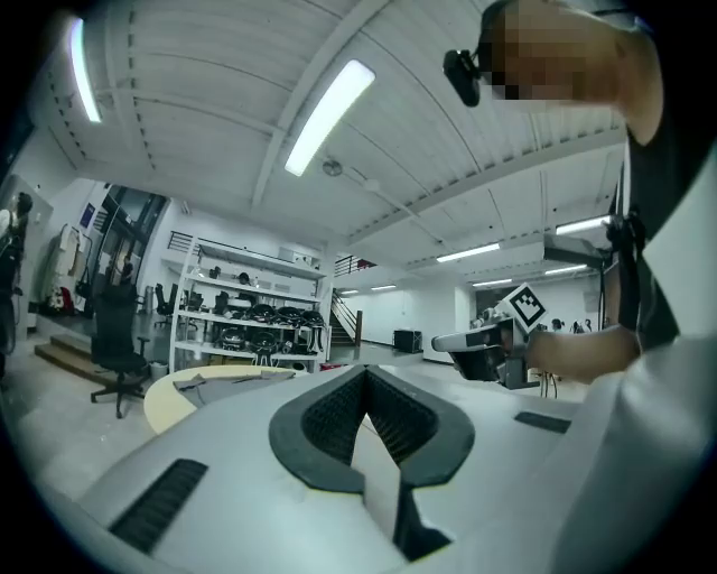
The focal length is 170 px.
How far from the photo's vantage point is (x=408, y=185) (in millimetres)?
1974

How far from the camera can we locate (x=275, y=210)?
2.61m

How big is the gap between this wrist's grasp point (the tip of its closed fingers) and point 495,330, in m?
0.23

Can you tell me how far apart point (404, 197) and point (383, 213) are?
49.8 centimetres

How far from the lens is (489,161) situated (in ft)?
4.52

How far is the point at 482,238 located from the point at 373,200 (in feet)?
7.60

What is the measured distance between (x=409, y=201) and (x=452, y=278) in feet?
11.08

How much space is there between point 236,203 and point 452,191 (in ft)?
10.30

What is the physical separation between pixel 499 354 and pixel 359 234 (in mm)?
3209

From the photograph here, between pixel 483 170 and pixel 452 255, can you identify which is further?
pixel 452 255

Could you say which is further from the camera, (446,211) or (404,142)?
(446,211)

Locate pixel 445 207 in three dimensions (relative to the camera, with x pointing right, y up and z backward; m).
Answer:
(1.252, 1.158, -2.274)

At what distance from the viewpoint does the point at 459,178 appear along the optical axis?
1725 mm

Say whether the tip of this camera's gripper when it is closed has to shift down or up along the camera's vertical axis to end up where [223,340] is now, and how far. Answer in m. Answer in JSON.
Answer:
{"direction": "down", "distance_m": 0.610}

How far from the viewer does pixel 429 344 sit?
16.046ft

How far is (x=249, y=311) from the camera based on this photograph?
6.491 ft

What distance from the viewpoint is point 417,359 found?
4924 mm

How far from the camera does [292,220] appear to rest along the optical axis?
9.275ft

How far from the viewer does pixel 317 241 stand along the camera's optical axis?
127.81 inches

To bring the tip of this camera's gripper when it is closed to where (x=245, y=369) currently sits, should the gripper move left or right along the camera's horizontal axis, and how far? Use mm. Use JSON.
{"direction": "left", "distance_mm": 806}

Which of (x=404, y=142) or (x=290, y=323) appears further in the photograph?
(x=290, y=323)

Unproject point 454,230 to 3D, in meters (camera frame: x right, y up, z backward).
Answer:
(1.696, 1.003, -2.816)

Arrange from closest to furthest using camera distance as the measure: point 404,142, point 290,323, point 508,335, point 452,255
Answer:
point 508,335 → point 404,142 → point 290,323 → point 452,255

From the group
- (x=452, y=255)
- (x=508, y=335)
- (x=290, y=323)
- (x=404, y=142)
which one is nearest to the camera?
(x=508, y=335)

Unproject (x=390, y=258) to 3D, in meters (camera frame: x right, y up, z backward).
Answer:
(0.738, 0.688, -4.333)

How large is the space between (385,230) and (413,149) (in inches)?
54.83

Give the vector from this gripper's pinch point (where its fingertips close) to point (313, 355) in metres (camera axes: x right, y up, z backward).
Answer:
(-0.695, -0.949, -2.118)
